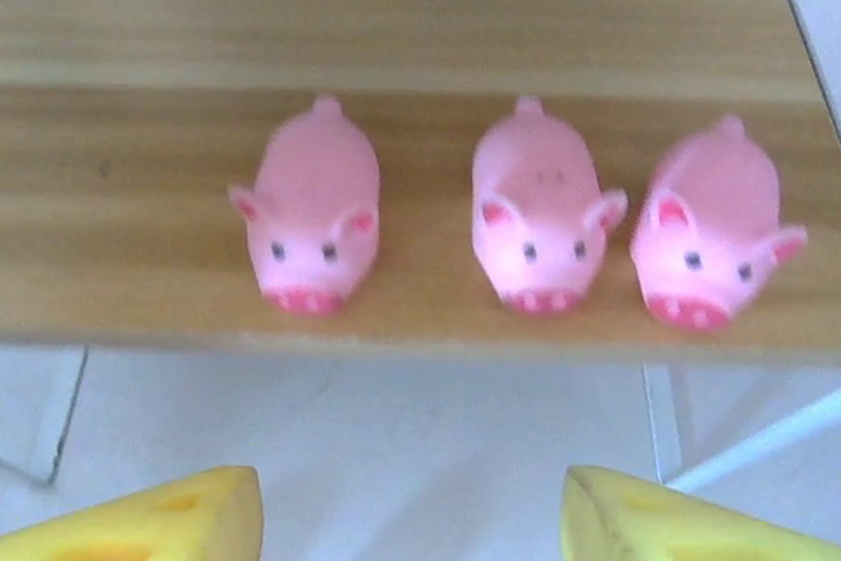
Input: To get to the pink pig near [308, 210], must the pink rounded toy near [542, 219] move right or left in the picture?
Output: left
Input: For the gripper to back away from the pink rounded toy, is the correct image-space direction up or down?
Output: down
